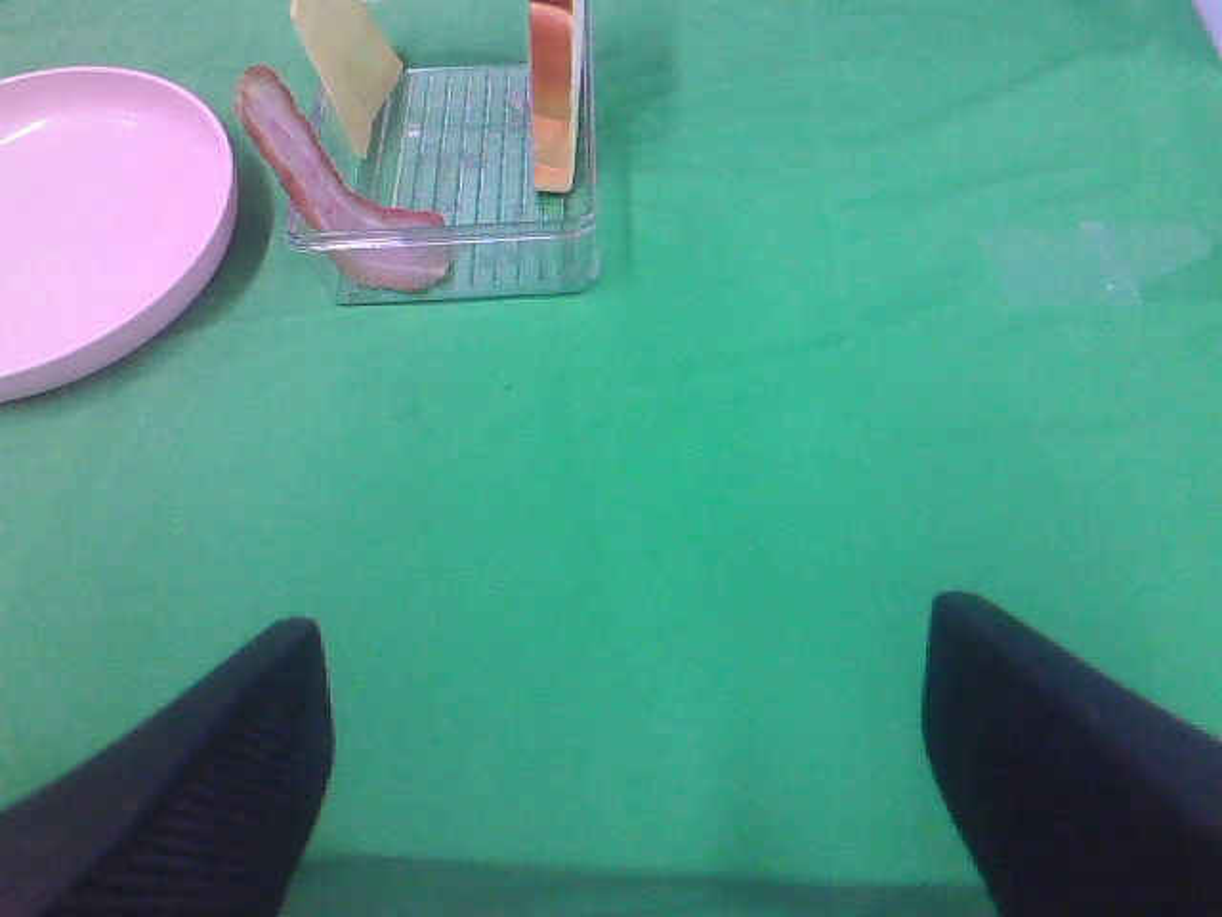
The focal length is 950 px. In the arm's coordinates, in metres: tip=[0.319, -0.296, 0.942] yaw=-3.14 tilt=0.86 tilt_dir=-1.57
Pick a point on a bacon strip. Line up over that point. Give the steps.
Bacon strip: pixel (264, 106)
Going straight down, the gripper lands at: (592, 839)
Error right in the image ≈ -0.132 m
Error up in the image ≈ 0.265 m
Image right, in the arm's axes = (cos(yaw), sin(yaw)) = (cos(-3.14), sin(-3.14)) = (-1.000, -0.002)
Image up, in the arm's axes = (-sin(yaw), cos(yaw)) = (0.002, -1.000)
Move = error right × image right + error up × image up = -0.132 × (-1.000, -0.002) + 0.265 × (0.002, -1.000) = (0.133, -0.265) m
Target = tip + move = (0.319, -0.296) + (0.133, -0.265) = (0.452, -0.561) m
Length of the move = √(0.133² + (-0.265)²) = 0.297 m
Lined up before moving (within 0.02 m)? 0.297 ≥ 0.02, so no
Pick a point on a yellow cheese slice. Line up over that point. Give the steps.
Yellow cheese slice: pixel (358, 67)
Going straight down, the gripper lands at: (592, 839)
Error right in the image ≈ -0.118 m
Error up in the image ≈ 0.356 m
Image right, in the arm's axes = (cos(yaw), sin(yaw)) = (cos(-3.14), sin(-3.14)) = (-1.000, -0.002)
Image up, in the arm's axes = (-sin(yaw), cos(yaw)) = (0.002, -1.000)
Move = error right × image right + error up × image up = -0.118 × (-1.000, -0.002) + 0.356 × (0.002, -1.000) = (0.119, -0.356) m
Target = tip + move = (0.319, -0.296) + (0.119, -0.356) = (0.438, -0.652) m
Length of the move = √(0.119² + (-0.356)²) = 0.375 m
Lined up before moving (within 0.02 m)? 0.375 ≥ 0.02, so no
